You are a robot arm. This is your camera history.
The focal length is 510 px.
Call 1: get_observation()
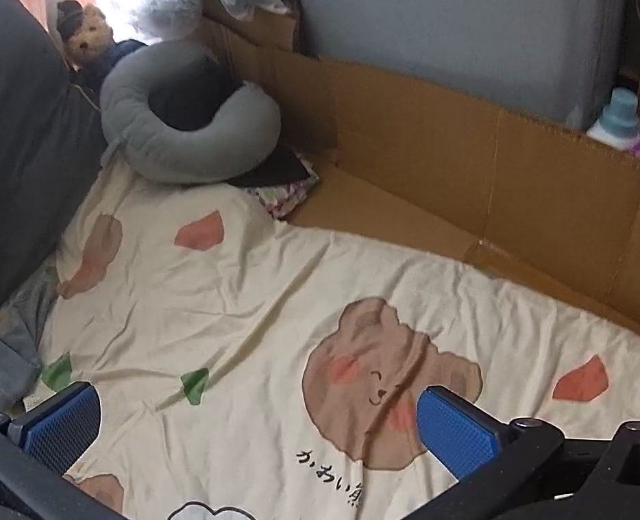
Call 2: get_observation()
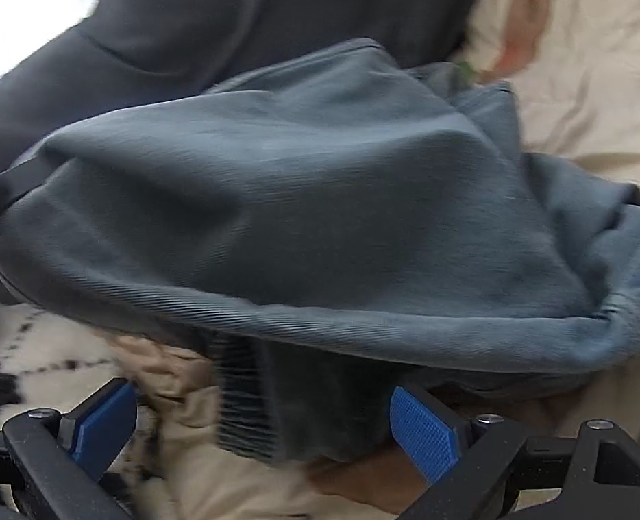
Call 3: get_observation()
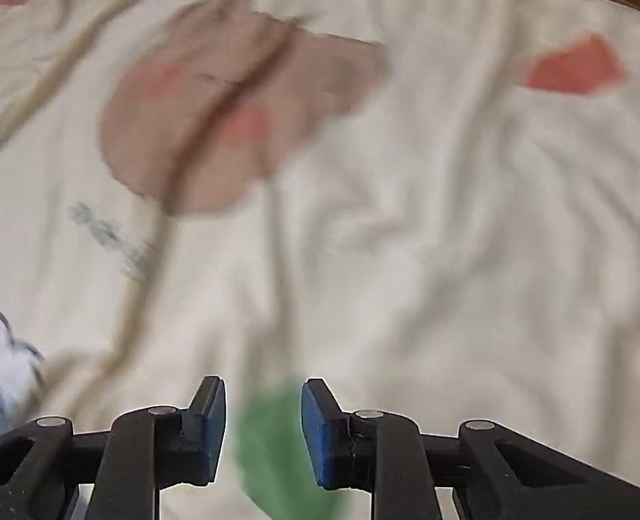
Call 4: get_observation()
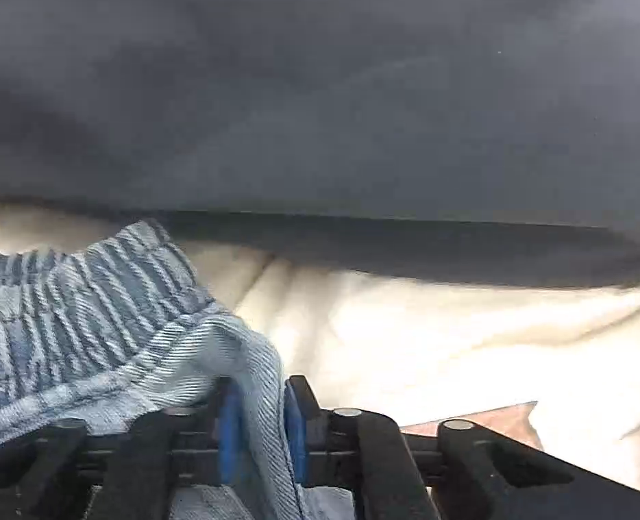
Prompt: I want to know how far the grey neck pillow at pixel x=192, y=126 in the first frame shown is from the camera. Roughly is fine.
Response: 77 cm

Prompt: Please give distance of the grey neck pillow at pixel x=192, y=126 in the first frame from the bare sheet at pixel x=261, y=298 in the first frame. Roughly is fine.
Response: 31 cm

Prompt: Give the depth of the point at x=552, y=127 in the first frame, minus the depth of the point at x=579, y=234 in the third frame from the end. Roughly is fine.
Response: 28 cm

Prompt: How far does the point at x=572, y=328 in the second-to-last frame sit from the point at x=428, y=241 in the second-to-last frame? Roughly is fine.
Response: 8 cm

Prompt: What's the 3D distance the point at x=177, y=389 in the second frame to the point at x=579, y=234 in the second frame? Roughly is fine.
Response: 41 cm

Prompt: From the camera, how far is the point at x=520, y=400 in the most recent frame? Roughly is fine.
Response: 17 cm

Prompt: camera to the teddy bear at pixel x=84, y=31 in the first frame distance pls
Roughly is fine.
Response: 75 cm

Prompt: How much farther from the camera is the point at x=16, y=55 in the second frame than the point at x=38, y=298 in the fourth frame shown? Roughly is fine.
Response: 51 cm

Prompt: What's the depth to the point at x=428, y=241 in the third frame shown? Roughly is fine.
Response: 25 cm

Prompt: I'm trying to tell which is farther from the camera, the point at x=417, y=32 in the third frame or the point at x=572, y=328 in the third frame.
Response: the point at x=417, y=32 in the third frame

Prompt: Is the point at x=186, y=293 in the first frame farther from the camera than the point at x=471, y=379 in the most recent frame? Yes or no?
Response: yes

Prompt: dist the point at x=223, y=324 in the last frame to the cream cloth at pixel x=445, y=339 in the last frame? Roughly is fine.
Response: 8 cm

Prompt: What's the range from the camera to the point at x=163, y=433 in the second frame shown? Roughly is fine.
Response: 50 cm

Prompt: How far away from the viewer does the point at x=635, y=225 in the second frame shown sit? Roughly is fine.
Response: 25 cm

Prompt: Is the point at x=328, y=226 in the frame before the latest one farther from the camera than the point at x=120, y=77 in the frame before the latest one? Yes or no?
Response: no

